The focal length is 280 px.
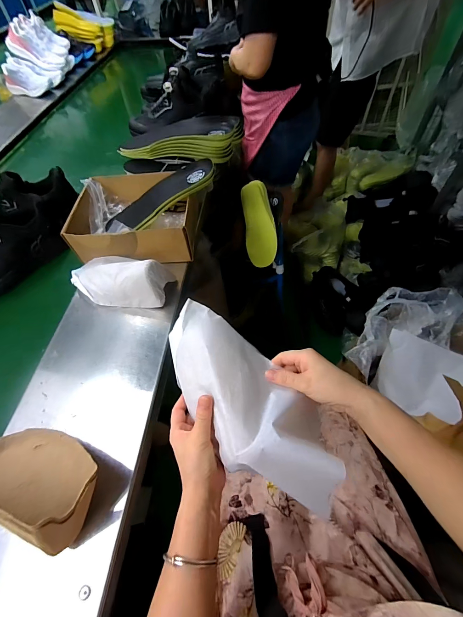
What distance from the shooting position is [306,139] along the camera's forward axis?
101.5 centimetres

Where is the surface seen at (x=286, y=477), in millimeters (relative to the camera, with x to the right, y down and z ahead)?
(61, 188, 310)

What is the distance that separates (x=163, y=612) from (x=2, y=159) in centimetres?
124.7

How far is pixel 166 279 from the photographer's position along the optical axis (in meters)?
0.57

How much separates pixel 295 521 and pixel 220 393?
331 mm

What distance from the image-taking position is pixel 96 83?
1522 mm

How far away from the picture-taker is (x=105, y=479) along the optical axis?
16.41 inches

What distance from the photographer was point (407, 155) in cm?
144.3

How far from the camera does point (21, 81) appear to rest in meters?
1.19

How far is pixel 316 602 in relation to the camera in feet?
1.07

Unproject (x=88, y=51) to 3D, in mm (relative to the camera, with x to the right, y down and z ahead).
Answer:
(-724, -1307, 1412)

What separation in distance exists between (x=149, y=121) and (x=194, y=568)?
109.5 cm

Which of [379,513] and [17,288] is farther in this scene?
[17,288]

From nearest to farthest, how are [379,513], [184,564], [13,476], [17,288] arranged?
[184,564] < [13,476] < [379,513] < [17,288]

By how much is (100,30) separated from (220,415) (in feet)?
6.75

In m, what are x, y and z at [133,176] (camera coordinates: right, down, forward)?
(-0.247, -0.334, 0.701)

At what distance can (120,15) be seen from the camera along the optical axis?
158.9 centimetres

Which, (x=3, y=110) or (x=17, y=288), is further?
(x=3, y=110)

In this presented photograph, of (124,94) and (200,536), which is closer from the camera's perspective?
(200,536)

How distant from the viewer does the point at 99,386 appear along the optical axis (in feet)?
1.62

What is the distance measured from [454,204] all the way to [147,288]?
52.38 inches

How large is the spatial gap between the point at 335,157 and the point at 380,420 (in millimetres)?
1521

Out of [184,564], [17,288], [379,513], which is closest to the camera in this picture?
[184,564]
